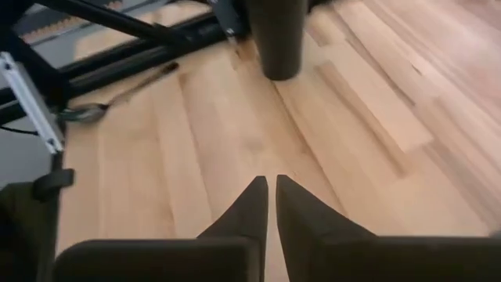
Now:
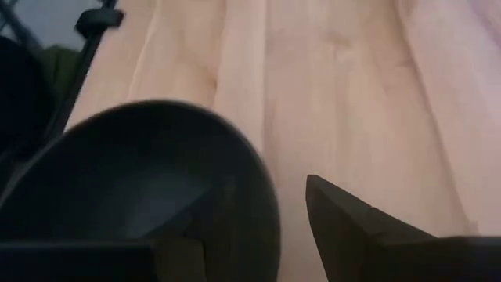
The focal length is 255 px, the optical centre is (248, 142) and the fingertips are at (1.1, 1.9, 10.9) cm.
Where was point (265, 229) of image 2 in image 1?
out of view
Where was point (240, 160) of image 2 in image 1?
out of view
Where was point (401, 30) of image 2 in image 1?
[296, 126]
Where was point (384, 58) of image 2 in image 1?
[289, 151]
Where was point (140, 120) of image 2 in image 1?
out of view
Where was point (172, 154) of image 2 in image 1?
out of view
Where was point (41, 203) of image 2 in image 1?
out of view
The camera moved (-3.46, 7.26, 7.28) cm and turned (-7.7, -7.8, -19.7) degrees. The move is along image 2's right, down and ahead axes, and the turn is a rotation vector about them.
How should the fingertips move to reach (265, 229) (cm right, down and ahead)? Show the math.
Match in image 1: out of view, so can't triangulate
Depth ≈ 13.5 cm
Right of the camera = (x − centre x) × depth / focal length = (265 − 248) × 13.5 / 255 = 0.9 cm
Down from the camera = (y − centre y) × depth / focal length = (229 − 142) × 13.5 / 255 = 4.6 cm
From the fingertips = (right, down, depth) − fingertips = (0.9, 4.6, 13.5) − (1.1, 1.9, 10.9) = (-0.2, 2.7, 2.6) cm
Between the fingers? no
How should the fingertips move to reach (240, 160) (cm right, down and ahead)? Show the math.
Match in image 1: out of view, so can't triangulate
Depth ≈ 15.1 cm
Right of the camera = (x − centre x) × depth / focal length = (240 − 248) × 15.1 / 255 = -0.5 cm
Down from the camera = (y − centre y) × depth / focal length = (160 − 142) × 15.1 / 255 = 1.1 cm
From the fingertips = (right, down, depth) − fingertips = (-0.5, 1.1, 15.1) − (1.1, 1.9, 10.9) = (-1.6, -0.8, 4.2) cm
Between the fingers? no
